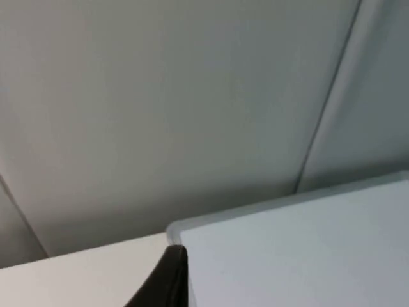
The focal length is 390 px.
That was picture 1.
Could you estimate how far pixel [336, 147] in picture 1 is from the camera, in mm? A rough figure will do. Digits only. 564
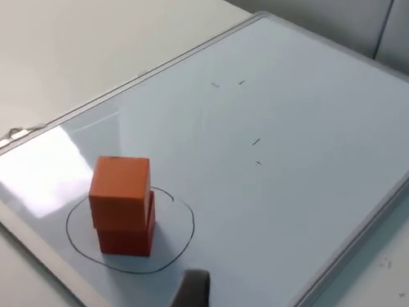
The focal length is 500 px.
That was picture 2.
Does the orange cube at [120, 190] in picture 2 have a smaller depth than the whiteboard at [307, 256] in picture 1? yes
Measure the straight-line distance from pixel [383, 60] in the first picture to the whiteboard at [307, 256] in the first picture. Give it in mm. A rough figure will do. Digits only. 262
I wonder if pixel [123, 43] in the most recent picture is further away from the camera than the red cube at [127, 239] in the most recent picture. yes
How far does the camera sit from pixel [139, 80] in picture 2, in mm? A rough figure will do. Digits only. 730
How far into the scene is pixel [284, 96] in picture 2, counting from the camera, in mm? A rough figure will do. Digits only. 723
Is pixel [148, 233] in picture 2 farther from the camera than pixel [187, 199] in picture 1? no
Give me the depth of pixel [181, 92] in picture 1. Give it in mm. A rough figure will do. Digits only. 424
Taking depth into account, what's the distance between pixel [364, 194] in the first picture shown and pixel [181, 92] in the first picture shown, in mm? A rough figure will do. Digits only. 340
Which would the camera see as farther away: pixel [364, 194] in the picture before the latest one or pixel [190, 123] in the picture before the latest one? pixel [364, 194] in the picture before the latest one
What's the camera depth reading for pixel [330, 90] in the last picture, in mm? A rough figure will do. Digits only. 741
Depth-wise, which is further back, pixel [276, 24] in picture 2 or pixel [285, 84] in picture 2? pixel [276, 24] in picture 2
